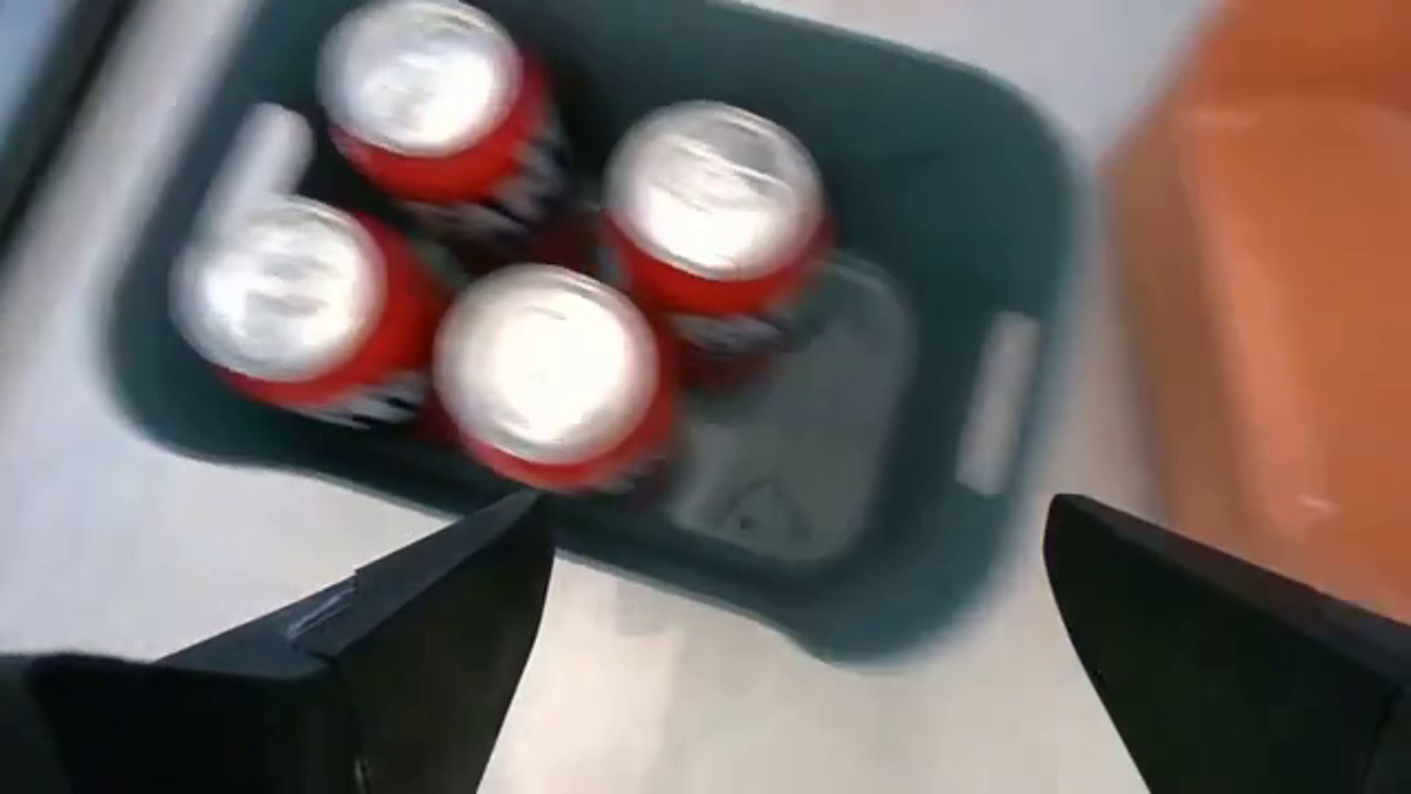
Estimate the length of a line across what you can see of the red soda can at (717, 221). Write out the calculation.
True size ~ 8.1 cm
Opposite edges: (653, 116), (788, 336)
Apparent size = sqrt((788 - 653)**2 + (336 - 116)**2) = 258 px
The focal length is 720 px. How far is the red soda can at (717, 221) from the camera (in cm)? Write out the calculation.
Distance from the camera = focal length * true size / apparent size = 720 * 8.1 / 258 = 22.6 cm
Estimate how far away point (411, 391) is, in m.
0.23
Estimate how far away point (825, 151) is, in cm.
26.9
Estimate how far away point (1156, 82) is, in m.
0.36
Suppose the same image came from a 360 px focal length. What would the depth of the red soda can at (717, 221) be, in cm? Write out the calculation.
Distance from the camera = focal length * true size / apparent size = 360 * 8.1 / 258 = 11.3 cm
